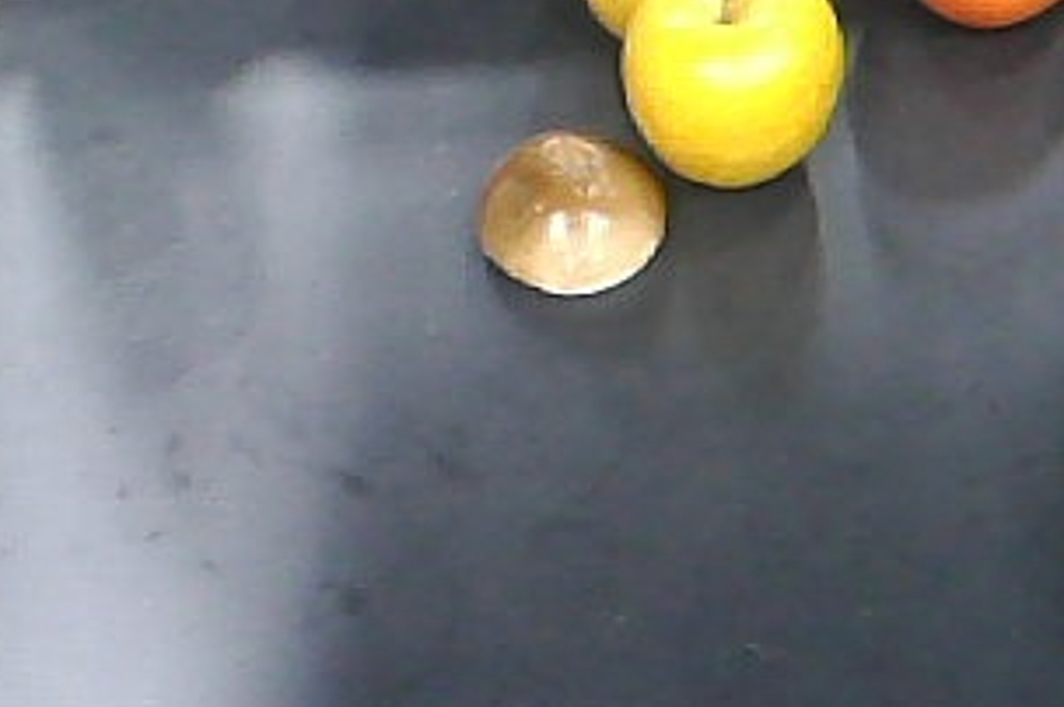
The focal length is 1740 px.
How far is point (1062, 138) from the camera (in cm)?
65.5
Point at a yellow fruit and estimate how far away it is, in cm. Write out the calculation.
Position in the image: (733, 50)
Edge pixels: (624, 71), (841, 71)
Size in the image = 841 − 624 = 217 px
Real size ≈ 7.7 cm
Depth = focal length × real size ÷ size in the image = 1740 × 7.7 ÷ 217 = 61.7 cm
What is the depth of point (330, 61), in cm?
71.0
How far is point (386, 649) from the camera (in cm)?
54.6
